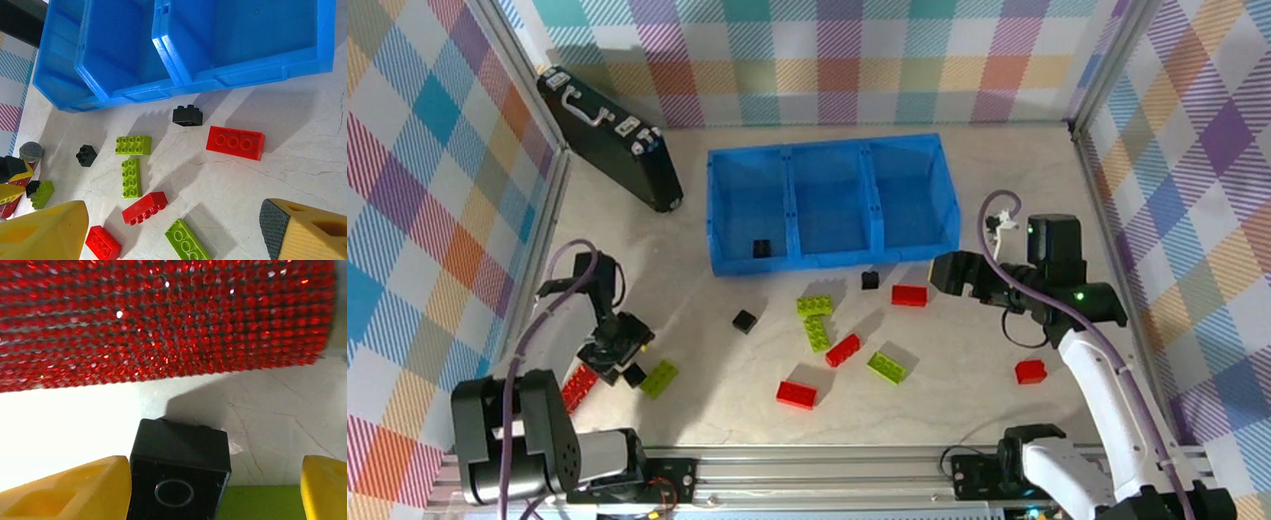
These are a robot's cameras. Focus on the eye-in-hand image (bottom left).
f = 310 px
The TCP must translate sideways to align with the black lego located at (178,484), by 1.2 cm left.
